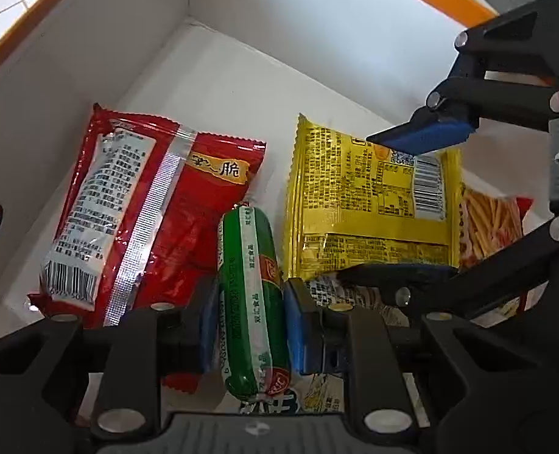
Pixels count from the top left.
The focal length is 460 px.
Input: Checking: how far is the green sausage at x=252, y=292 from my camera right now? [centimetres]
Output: 14.1
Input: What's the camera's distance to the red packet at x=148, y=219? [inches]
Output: 7.4
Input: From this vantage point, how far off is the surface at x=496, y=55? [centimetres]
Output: 14.5
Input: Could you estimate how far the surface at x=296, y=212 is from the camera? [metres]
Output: 0.184
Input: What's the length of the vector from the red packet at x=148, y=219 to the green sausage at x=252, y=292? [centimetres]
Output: 6.9
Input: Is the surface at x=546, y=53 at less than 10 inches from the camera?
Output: Yep.
